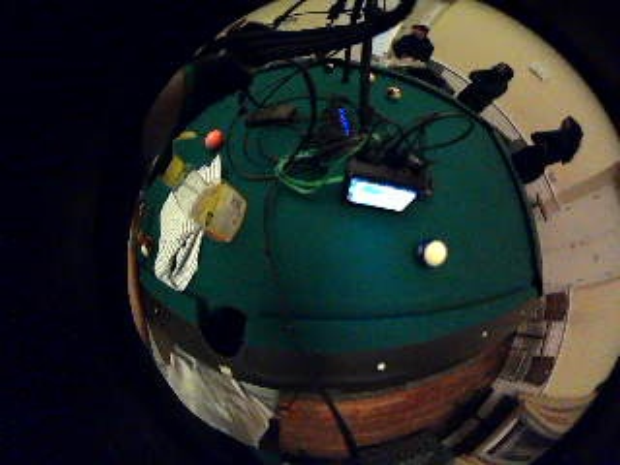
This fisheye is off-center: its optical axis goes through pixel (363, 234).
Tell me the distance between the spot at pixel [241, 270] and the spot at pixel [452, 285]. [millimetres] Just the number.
405
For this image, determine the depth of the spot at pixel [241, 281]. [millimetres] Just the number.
215
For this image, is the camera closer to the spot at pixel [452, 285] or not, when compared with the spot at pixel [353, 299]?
no
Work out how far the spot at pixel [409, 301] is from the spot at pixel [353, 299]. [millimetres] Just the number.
101
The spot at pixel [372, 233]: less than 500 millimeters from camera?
yes
